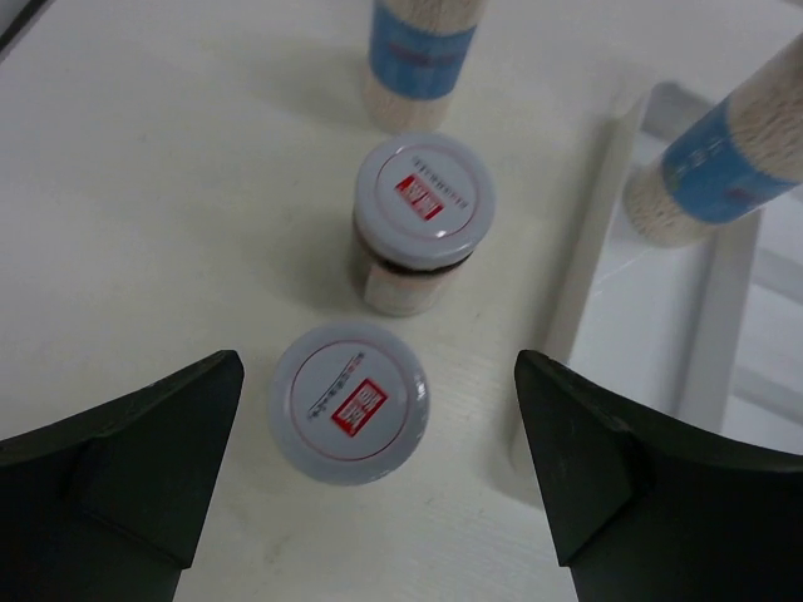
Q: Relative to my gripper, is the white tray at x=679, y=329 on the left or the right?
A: Right
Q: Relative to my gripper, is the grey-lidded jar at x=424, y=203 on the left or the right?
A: Right
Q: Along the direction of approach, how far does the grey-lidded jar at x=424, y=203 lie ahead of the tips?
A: About 8.5 centimeters
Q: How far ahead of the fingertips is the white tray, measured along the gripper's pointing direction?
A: About 10.5 centimeters
